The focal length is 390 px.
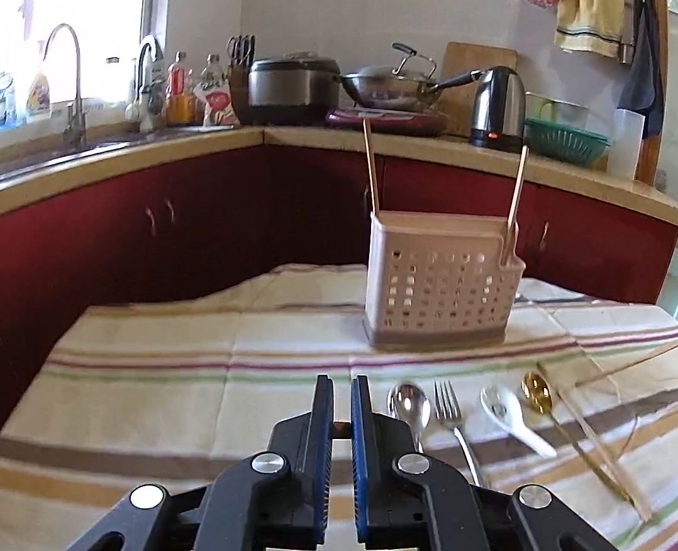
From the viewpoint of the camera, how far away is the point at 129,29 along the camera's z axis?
3.640 ft

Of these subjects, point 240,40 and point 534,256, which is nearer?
point 534,256

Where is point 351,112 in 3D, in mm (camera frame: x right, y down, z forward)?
(33, -455, 1019)

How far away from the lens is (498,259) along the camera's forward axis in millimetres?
402

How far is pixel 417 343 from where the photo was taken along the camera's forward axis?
0.438 m

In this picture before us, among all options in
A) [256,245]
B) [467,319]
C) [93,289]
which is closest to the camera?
[467,319]

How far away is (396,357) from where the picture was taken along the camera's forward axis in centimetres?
42.5

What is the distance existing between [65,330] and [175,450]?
461 millimetres

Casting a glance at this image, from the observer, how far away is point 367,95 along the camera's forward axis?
40.58 inches

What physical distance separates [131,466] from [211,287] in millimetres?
710

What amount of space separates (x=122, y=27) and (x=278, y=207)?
3.279 ft

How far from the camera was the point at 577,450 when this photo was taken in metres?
0.292

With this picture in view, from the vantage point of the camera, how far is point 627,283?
731mm

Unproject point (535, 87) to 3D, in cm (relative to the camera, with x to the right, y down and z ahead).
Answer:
(67.6, -66.2, 110.6)

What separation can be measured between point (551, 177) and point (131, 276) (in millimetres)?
893

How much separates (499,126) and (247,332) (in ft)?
2.614

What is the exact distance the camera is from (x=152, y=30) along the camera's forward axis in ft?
3.875

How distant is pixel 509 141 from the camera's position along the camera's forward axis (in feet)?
2.903

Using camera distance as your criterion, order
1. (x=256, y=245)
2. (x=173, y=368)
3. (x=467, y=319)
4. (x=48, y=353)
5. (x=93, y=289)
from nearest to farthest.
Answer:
1. (x=173, y=368)
2. (x=467, y=319)
3. (x=48, y=353)
4. (x=93, y=289)
5. (x=256, y=245)

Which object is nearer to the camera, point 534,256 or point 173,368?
point 173,368

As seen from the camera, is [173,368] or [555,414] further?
[173,368]

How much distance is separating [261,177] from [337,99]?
1.250ft

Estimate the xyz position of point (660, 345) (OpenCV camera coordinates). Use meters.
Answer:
(0.516, 0.104, 0.455)
